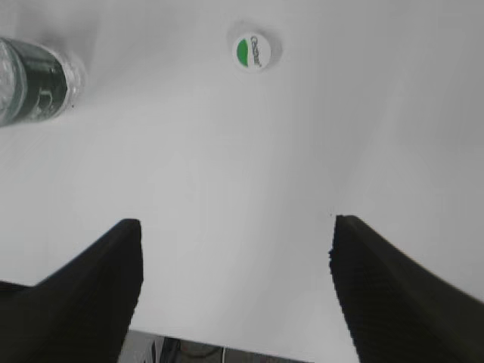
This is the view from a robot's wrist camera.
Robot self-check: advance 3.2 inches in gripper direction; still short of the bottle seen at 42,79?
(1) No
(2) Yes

2

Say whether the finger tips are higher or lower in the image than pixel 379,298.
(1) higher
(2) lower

1

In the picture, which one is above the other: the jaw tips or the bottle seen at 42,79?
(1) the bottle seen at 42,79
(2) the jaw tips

1

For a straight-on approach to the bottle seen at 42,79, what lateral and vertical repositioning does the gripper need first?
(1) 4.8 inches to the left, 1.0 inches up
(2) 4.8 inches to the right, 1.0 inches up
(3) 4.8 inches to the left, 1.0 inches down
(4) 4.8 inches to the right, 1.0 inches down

1

